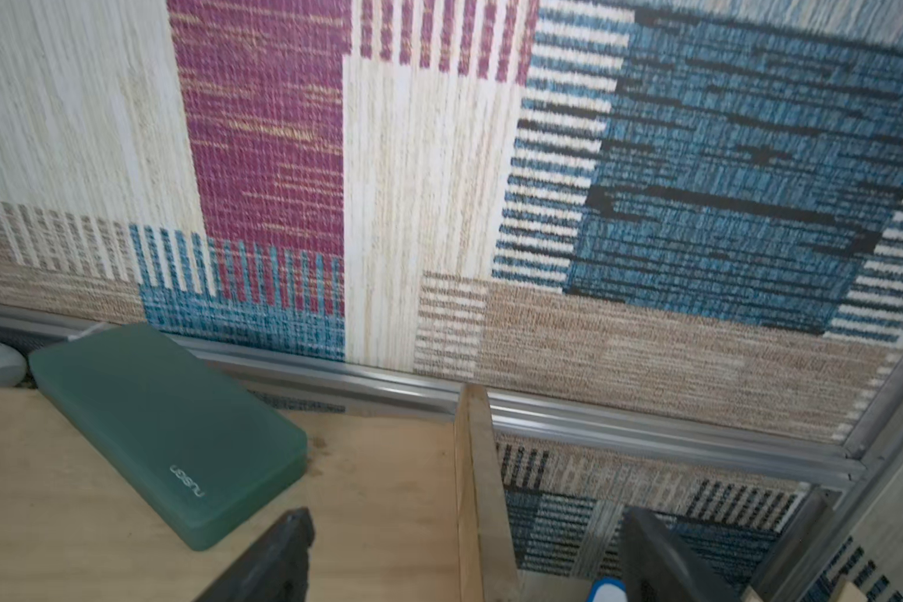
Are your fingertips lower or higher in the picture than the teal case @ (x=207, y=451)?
Lower
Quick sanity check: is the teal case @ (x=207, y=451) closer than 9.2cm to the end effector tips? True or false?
False
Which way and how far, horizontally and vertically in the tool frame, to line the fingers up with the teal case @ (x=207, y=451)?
Left by 14.6cm; down by 7.5cm
